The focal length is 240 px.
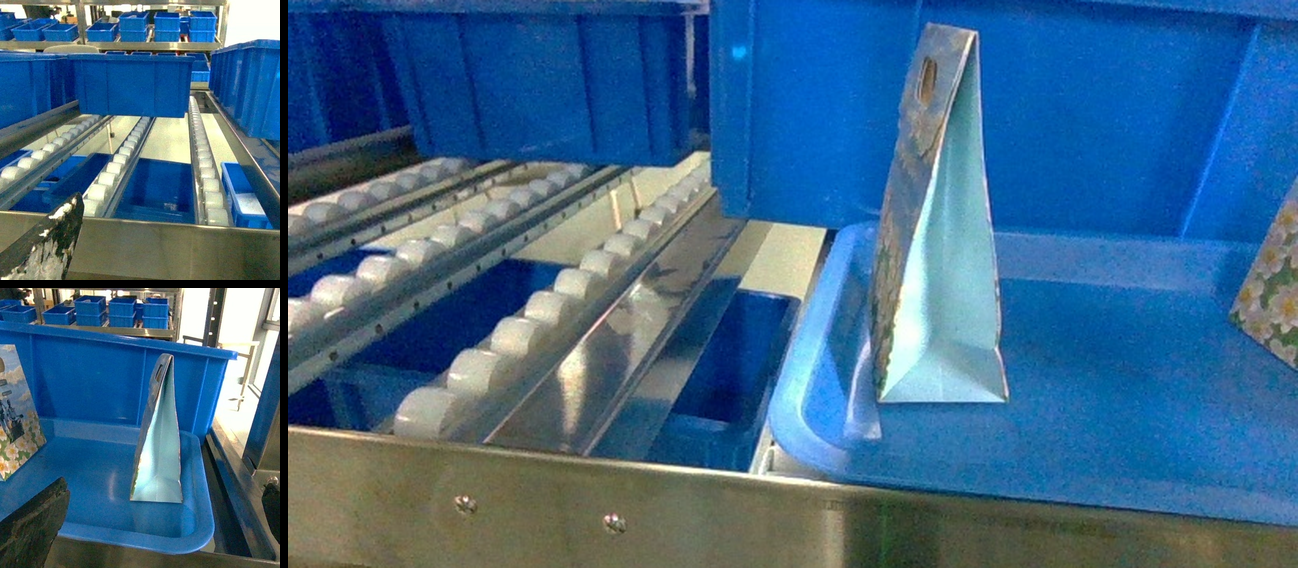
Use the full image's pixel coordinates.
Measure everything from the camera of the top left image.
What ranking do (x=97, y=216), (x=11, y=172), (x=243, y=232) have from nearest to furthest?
1. (x=243, y=232)
2. (x=97, y=216)
3. (x=11, y=172)

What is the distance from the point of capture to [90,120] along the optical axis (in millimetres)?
694

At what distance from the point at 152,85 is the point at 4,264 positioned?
0.639 meters

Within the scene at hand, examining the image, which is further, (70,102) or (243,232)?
(70,102)

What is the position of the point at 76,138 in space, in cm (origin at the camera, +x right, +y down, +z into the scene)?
(-14.3, -0.4, 57.2)

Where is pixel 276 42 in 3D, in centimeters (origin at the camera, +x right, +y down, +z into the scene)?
(21.9, -15.6, 37.0)

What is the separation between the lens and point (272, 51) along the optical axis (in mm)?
380

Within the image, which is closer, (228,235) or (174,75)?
(228,235)

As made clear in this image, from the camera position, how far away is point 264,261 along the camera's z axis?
202 millimetres

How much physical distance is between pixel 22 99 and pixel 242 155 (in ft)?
1.598

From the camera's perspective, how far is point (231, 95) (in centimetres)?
59.2

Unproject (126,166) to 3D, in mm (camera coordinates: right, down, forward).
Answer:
(-21, 46, 418)

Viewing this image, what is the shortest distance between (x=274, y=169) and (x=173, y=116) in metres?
0.416

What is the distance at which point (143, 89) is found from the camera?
683 mm

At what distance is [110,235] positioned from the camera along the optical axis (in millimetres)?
233

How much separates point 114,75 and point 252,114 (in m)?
0.396

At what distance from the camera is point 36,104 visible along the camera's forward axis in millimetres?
622

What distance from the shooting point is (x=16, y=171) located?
37.3 cm

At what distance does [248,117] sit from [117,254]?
0.348m

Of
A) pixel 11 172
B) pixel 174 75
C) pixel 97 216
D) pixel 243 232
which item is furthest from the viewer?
pixel 174 75

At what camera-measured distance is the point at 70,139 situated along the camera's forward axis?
55.6 centimetres

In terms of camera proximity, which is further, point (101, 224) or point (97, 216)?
point (97, 216)

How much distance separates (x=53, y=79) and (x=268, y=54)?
0.547 meters
